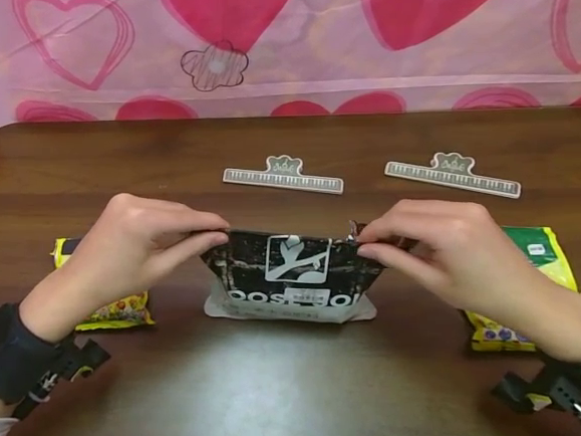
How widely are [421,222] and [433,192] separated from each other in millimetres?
256

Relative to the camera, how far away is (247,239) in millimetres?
389

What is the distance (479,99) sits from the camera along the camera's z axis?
2.272 feet

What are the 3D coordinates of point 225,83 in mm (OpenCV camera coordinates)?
(-85, -197, 604)

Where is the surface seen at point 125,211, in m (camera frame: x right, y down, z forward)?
(-0.116, -0.004, 0.319)

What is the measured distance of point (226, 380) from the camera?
454mm

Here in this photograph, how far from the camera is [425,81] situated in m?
0.647

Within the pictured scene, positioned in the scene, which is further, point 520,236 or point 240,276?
point 520,236

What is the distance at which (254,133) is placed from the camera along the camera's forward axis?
0.658 meters

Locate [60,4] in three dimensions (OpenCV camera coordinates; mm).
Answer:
(-258, -268, 475)

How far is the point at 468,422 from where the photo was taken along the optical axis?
1.482ft

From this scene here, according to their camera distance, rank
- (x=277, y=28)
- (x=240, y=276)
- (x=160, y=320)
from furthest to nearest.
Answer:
(x=277, y=28) → (x=160, y=320) → (x=240, y=276)

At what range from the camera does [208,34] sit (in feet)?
1.749

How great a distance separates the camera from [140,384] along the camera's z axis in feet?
1.452

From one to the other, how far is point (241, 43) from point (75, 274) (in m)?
0.378

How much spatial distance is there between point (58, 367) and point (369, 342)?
0.291 m

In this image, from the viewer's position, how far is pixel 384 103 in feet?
2.216

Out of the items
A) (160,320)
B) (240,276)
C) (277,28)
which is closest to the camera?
(240,276)

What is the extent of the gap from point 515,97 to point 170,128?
477 mm

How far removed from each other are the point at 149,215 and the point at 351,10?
38.4 centimetres

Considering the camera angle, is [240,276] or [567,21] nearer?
[240,276]

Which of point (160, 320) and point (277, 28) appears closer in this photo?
point (160, 320)

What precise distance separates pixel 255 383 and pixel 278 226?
7.53 inches
